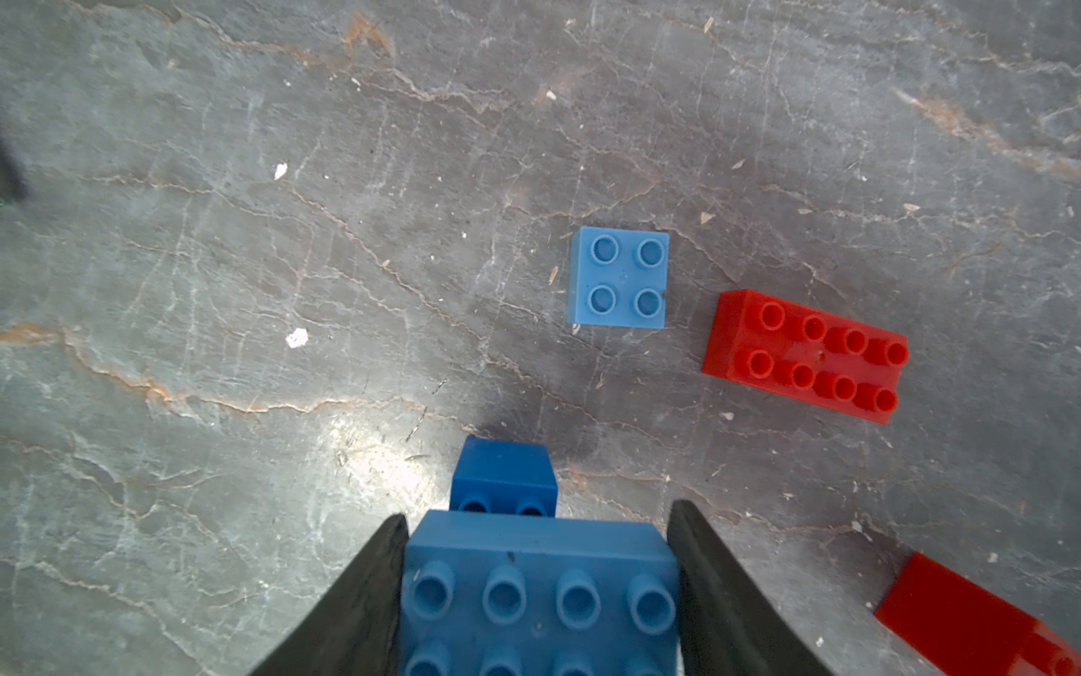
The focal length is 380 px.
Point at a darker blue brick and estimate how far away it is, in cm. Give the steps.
Position in the image: (504, 470)
Edges: (454, 472), (557, 482)
Size in pixels = √((557 - 454)² + (482 - 472)²) = 103 px
Real size ≈ 3.2 cm
Distance = focal length × real size / size in pixels = 380 × 3.2 / 103 = 11.8 cm
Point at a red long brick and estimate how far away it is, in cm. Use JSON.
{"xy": [806, 355], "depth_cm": 13.8}
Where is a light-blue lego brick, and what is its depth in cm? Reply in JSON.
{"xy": [541, 590], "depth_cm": 8.0}
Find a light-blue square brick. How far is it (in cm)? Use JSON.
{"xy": [620, 276], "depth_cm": 13.2}
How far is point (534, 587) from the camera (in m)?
0.08
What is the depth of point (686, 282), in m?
0.15
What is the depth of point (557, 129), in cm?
14.9
